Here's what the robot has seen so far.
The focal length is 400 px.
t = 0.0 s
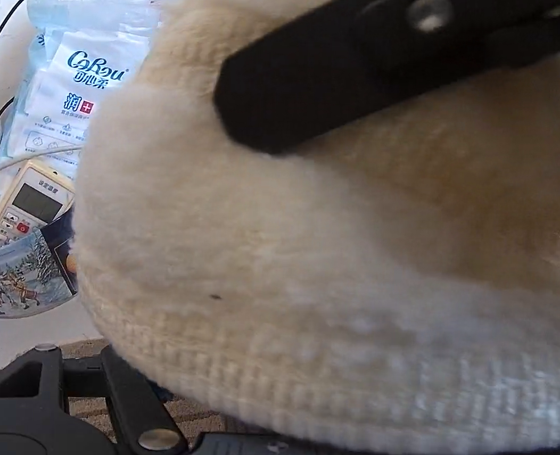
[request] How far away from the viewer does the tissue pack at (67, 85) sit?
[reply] 253 millimetres
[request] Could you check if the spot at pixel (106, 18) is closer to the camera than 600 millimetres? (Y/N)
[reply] Y
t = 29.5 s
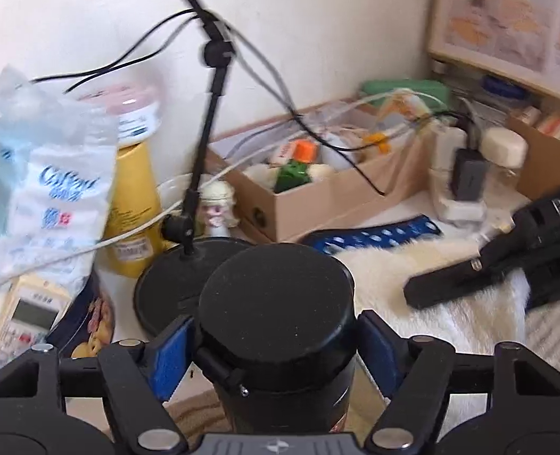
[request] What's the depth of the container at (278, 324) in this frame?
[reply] 117 millimetres
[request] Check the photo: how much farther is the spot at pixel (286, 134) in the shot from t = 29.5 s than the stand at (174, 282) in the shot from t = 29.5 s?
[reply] 163 millimetres
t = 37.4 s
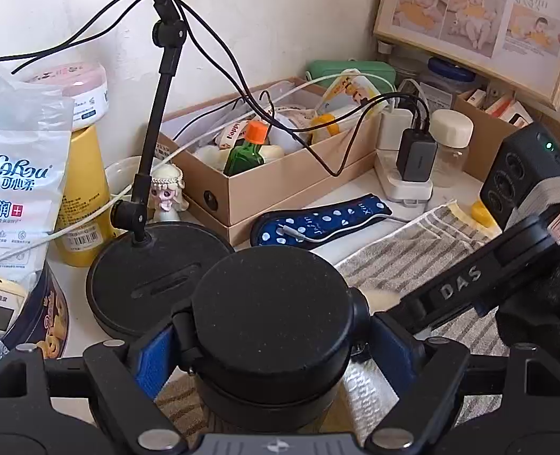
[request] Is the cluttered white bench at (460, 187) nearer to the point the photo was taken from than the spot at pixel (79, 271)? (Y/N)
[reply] N
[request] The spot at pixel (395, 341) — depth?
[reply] 110 millimetres
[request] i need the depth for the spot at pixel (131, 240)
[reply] 420 millimetres
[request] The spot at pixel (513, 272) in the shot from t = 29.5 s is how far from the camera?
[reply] 172 millimetres
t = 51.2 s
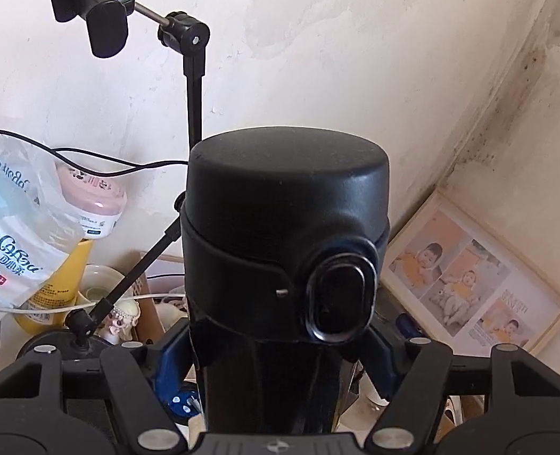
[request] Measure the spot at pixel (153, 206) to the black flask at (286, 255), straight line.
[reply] 491 millimetres
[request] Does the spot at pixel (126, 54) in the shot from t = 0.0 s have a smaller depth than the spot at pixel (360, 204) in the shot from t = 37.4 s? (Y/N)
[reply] Y
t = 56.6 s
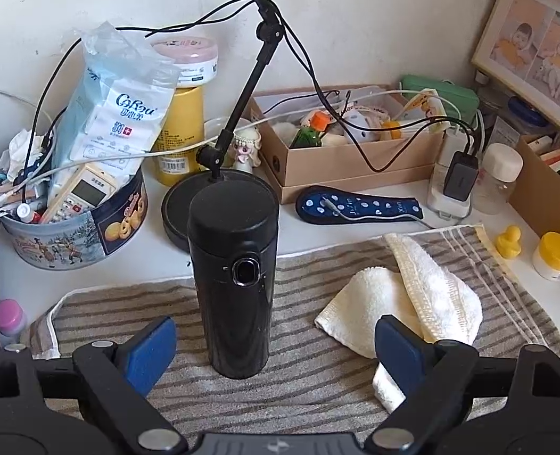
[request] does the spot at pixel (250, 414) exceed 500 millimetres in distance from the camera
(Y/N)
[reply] N
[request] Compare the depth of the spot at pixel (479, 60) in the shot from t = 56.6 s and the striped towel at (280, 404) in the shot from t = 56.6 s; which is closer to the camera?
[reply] The striped towel at (280, 404) in the shot from t = 56.6 s
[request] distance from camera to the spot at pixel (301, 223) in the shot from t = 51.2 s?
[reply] 83 millimetres
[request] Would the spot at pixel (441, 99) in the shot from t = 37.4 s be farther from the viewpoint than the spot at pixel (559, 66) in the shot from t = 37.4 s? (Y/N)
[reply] Y
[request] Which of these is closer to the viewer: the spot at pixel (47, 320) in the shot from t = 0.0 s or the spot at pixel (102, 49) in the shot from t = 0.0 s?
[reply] The spot at pixel (102, 49) in the shot from t = 0.0 s
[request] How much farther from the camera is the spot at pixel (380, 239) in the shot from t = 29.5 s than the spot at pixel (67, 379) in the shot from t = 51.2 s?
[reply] 396 millimetres
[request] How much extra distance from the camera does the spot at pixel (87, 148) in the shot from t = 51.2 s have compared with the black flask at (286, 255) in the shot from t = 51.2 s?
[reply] 360 millimetres
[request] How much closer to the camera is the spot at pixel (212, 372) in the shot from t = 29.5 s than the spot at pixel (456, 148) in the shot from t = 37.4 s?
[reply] 424 millimetres
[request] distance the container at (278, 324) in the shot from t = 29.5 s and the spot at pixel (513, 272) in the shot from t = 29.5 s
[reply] 128 millimetres
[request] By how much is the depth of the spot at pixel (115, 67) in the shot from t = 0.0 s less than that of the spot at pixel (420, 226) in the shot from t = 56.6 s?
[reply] 311 millimetres
